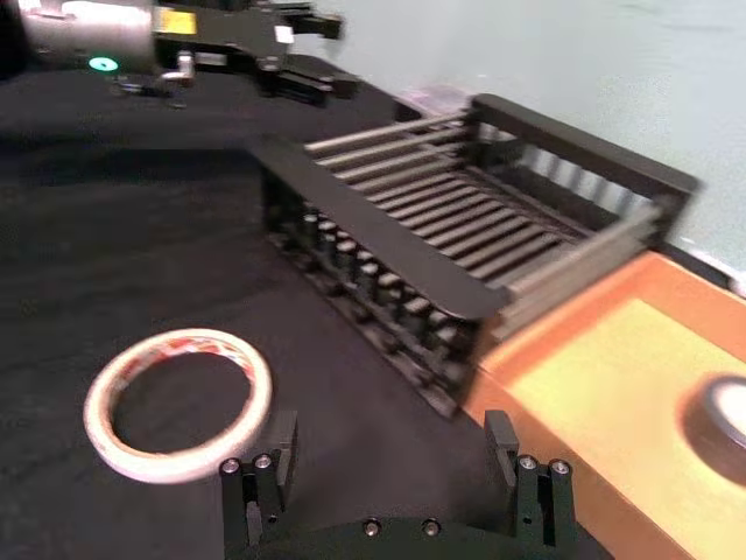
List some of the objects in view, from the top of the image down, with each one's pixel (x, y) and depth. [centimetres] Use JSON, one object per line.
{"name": "black dish rack", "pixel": [442, 238], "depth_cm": 38.1}
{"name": "orange box", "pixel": [603, 383], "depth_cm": 29.0}
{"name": "white tape roll", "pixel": [196, 463], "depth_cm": 22.1}

